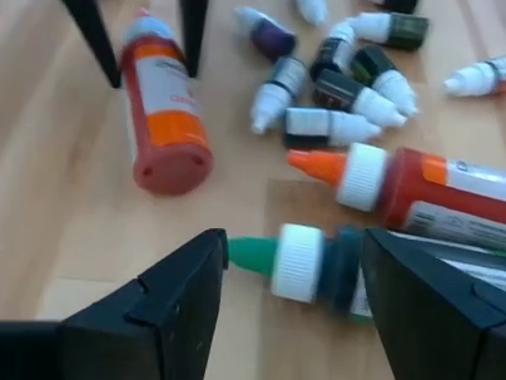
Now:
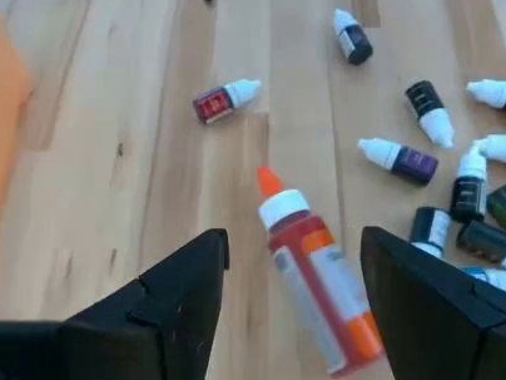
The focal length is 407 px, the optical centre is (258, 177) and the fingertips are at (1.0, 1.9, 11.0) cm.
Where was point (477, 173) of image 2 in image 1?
[341, 35]
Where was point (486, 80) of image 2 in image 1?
out of view
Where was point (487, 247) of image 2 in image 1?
[338, 93]
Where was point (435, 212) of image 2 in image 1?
[290, 59]
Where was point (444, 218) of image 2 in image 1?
[301, 69]
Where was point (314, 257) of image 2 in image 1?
[138, 62]
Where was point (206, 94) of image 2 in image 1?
out of view
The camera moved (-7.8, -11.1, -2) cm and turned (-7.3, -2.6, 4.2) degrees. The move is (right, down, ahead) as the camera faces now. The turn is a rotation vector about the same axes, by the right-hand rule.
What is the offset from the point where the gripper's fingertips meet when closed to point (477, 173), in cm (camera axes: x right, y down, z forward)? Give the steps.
In image 1: (341, 35)
Lens distortion: small
Corrected for the turn = (341, 35) rotated by (7.3, 2.6, -4.2) degrees = (352, -35)
Shift in y = -35 - 173 = -208 px
Pixels from centre = -35 - 177 = -212 px
Depth = (focal length * move down - pixels from centre * move ahead) / shift = (407 * (-11.1) - (-212) * (-2)) / (-208) = (-4517.7 - 424) / (-208) = -4941.7 / (-208) = 23.8 cm
Right of the camera: about 13.0 cm
Down from the camera: about -0.2 cm
Offset = (right, down, depth) - fingertips = (13.0, -0.2, 23.8) - (1.0, 1.9, 11.0) = (12.0, -2.1, 12.8) cm
Would closing now pinch that exact spot? no
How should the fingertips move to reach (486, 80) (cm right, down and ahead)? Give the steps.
In image 1: out of view, so can't triangulate
Depth: about 26.9 cm
Right of the camera: about 15.3 cm
Down from the camera: about -6.4 cm
Offset = (right, down, depth) - fingertips = (15.3, -6.4, 26.9) - (1.0, 1.9, 11.0) = (14.3, -8.3, 15.9) cm
Would closing now pinch that exact spot? no
